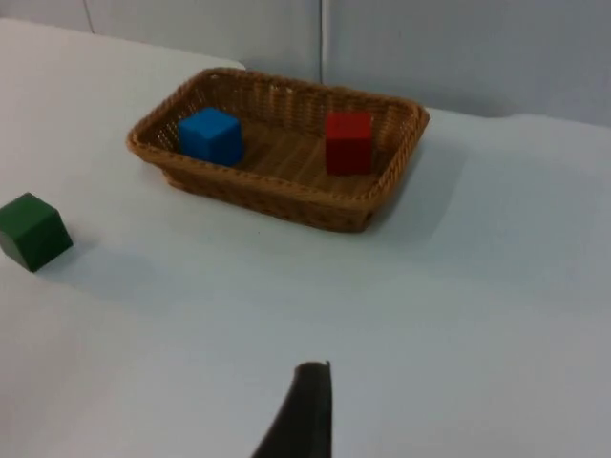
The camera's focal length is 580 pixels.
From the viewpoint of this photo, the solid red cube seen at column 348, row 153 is 62.2 centimetres away.
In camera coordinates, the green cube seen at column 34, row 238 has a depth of 55.3 centimetres.
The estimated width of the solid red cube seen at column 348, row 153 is 4.8 centimetres.
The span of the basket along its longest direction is 29.4 centimetres.
